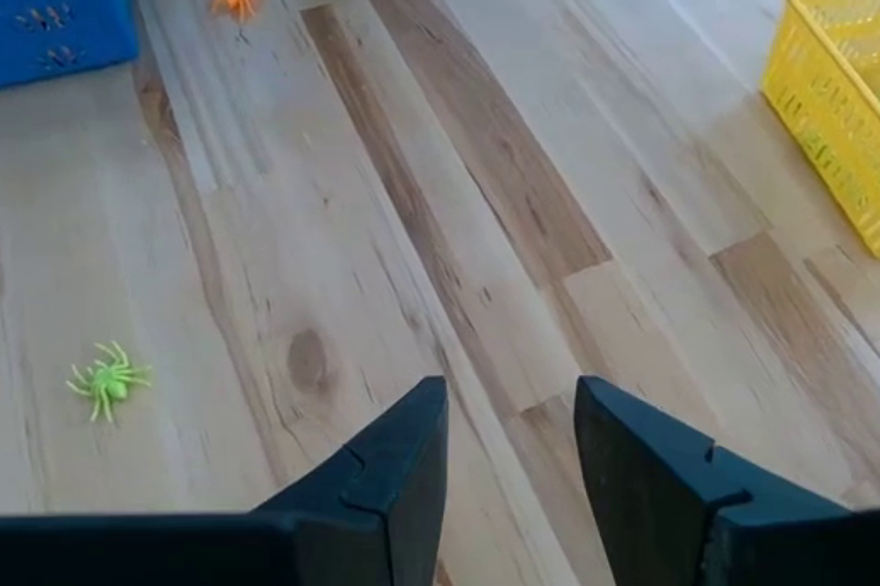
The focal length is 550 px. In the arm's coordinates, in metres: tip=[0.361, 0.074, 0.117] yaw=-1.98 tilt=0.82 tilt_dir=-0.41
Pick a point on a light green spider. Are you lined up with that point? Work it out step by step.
Light green spider: pixel (111, 377)
Going straight down, the gripper lands at: (494, 489)
Offset right in the image ≈ -0.164 m
Offset up in the image ≈ 0.044 m
Image right, in the arm's axes = (cos(yaw), sin(yaw)) = (cos(-1.98), sin(-1.98)) = (-0.398, -0.917)
Image up, in the arm's axes = (-sin(yaw), cos(yaw)) = (0.917, -0.398)
Move = offset right × image right + offset up × image up = -0.164 × (-0.398, -0.917) + 0.044 × (0.917, -0.398) = (0.106, 0.133) m
New position = tip + move = (0.361, 0.074) + (0.106, 0.133) = (0.467, 0.207) m
Distance to move = √(0.106² + 0.133²) = 0.170 m
Lined up (within 0.02 m)? 0.170 ≥ 0.02, so no
